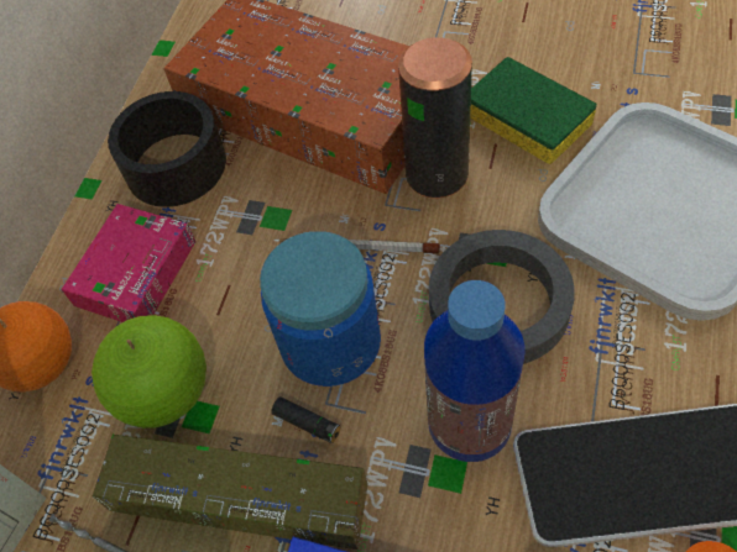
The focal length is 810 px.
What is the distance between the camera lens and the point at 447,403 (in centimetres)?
48.9

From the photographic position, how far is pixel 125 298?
62.2cm

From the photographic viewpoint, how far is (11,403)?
61.3cm

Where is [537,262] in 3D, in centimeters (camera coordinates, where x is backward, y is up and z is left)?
(-61.9, 1.0, -12.7)

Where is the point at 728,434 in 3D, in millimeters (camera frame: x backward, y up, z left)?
(-550, -104, -238)

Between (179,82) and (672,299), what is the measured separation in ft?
1.478

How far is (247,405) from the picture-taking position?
23.48 inches

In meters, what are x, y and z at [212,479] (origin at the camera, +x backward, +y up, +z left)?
(-0.532, -0.135, 0.104)

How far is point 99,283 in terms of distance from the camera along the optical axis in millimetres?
631

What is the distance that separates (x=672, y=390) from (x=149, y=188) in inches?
17.37

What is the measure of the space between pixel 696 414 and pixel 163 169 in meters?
0.444

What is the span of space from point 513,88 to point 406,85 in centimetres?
16.2

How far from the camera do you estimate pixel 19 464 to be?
1.921ft

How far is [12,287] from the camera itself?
977mm

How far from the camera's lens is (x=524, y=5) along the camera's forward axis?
800mm

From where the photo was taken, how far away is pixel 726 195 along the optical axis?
2.156 ft
